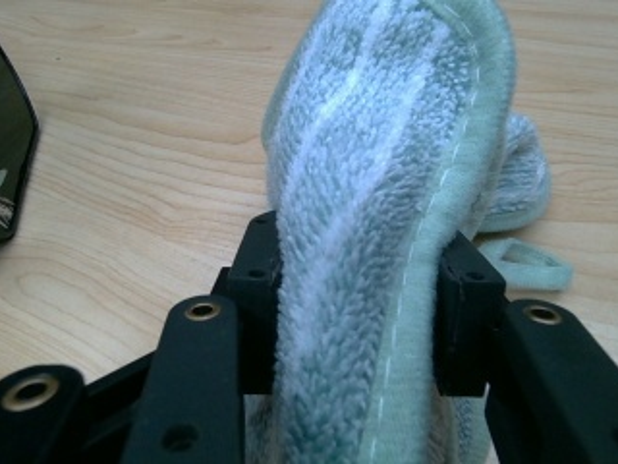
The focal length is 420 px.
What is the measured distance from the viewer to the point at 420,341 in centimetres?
7.6

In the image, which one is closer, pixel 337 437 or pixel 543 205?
pixel 337 437

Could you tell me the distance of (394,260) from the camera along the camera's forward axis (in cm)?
7.9

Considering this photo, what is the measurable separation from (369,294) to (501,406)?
1.12 inches

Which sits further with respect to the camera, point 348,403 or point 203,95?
point 203,95

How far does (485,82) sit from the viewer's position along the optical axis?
0.275 feet

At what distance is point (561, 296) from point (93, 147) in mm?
258

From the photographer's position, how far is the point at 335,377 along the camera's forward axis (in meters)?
0.070

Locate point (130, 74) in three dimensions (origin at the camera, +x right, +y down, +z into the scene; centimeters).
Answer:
(-13.2, -11.7, 31.0)

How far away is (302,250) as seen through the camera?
0.081m

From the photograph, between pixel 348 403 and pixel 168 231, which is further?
pixel 168 231

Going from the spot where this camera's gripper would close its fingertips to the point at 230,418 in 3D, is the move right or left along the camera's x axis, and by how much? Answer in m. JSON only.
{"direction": "left", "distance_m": 0.019}

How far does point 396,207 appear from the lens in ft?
0.262

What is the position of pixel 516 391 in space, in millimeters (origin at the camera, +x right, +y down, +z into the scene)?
(32, 25, 64)

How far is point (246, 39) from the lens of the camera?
0.326m

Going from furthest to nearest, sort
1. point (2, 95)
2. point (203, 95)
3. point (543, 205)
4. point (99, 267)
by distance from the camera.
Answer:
point (203, 95)
point (2, 95)
point (99, 267)
point (543, 205)

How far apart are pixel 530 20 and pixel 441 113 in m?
0.286

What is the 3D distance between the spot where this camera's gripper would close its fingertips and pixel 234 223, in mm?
100

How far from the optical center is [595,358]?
0.061 m

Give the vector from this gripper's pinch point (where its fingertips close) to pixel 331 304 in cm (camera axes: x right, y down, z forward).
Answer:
(-0.6, 0.4, -3.8)

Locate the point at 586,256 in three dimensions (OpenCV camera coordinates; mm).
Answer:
(113, 10, 170)

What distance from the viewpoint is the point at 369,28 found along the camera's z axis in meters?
0.086

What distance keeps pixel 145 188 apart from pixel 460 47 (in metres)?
0.184

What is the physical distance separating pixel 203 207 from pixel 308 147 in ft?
0.440

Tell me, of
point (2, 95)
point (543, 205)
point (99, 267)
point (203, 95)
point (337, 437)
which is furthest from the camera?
point (203, 95)

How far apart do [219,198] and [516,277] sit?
0.140 m

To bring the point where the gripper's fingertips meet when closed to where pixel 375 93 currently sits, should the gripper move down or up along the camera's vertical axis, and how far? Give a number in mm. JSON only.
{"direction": "up", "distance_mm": 37}
